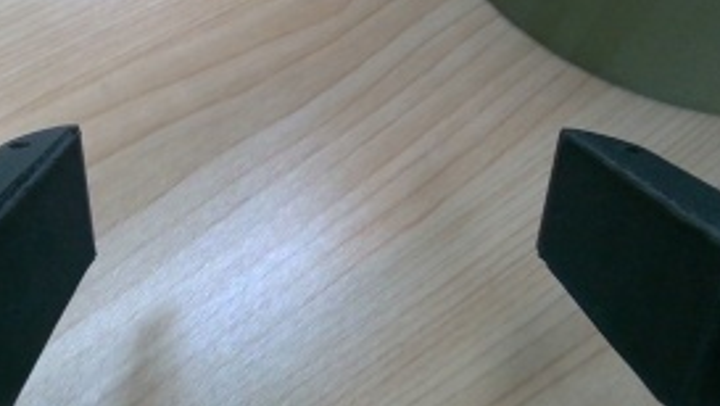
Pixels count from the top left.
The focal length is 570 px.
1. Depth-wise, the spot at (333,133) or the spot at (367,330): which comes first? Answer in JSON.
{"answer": "spot at (367,330)"}
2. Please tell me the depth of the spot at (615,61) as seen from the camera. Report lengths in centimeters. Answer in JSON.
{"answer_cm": 16.8}
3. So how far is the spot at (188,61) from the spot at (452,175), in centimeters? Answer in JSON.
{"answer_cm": 8.1}
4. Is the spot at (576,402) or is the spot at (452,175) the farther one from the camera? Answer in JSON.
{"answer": "spot at (452,175)"}
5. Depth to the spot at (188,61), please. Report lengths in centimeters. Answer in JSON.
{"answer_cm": 16.0}
